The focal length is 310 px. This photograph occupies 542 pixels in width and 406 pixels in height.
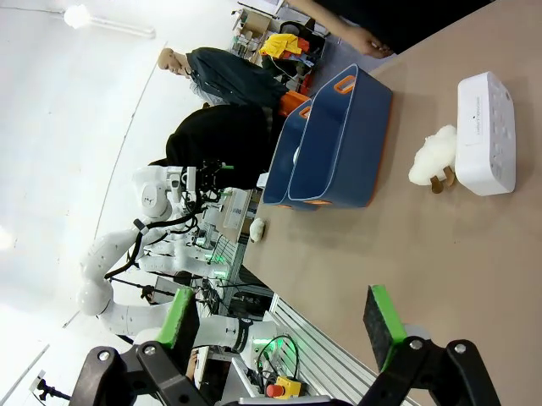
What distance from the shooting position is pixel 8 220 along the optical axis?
3815mm

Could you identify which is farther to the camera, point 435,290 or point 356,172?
point 356,172

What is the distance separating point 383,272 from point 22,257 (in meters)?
5.752

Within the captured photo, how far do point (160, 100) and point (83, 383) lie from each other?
5.246m

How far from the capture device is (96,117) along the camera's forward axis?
4.288 meters

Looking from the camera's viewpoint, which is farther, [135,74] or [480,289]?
[135,74]

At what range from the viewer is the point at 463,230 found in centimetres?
32.8

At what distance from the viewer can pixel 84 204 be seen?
4437 millimetres

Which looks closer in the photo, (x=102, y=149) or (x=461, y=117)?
(x=461, y=117)

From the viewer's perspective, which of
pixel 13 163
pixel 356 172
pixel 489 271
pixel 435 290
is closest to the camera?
pixel 489 271

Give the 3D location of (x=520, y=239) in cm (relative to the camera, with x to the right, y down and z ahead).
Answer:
(26.3, 3.3, 24.7)

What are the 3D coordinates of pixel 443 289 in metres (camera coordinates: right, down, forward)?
(0.214, 0.101, 0.332)

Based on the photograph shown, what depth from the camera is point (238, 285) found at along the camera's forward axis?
2198mm

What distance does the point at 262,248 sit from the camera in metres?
1.069

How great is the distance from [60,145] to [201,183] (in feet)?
15.078

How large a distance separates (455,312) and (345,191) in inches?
10.98

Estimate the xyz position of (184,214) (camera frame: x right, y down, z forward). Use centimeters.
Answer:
(-31.2, 2.0, 106.6)

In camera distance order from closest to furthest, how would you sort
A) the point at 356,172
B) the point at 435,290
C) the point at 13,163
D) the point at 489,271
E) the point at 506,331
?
1. the point at 506,331
2. the point at 489,271
3. the point at 435,290
4. the point at 356,172
5. the point at 13,163

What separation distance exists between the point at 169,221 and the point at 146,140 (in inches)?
165.52

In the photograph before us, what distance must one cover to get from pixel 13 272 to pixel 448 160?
6.081 meters

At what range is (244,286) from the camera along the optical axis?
2.279 meters

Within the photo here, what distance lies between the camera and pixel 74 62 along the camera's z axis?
3906 millimetres

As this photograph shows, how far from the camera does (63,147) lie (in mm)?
4136
